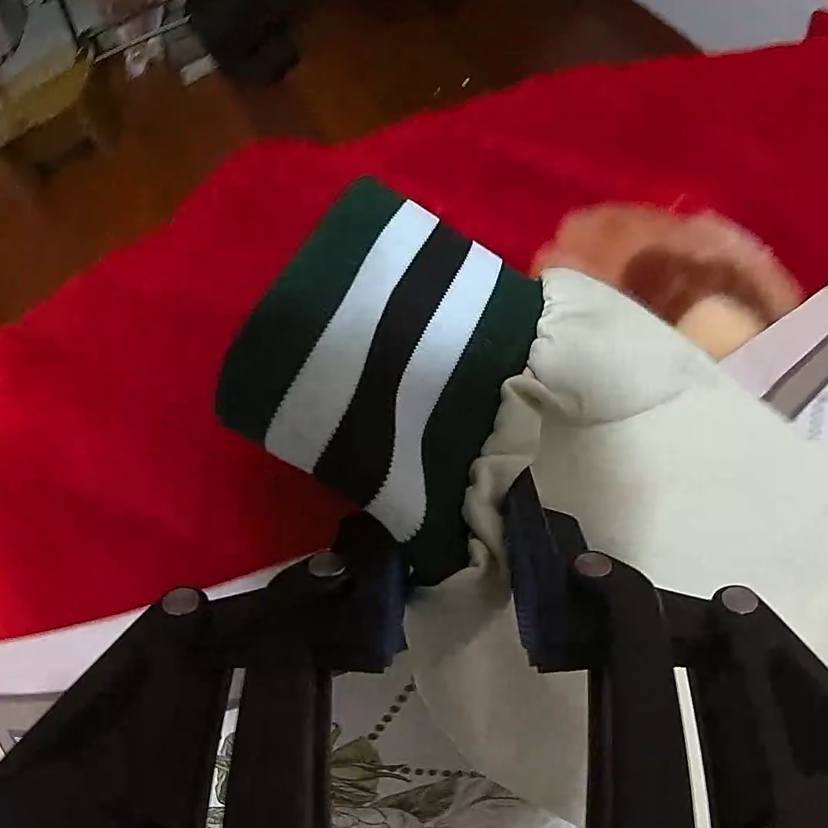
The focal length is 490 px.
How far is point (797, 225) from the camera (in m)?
0.210
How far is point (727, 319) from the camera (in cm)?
17.8
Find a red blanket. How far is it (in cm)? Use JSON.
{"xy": [136, 377], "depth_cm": 14.4}
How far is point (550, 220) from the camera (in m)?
0.182
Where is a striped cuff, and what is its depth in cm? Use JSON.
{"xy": [373, 346], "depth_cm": 9.5}
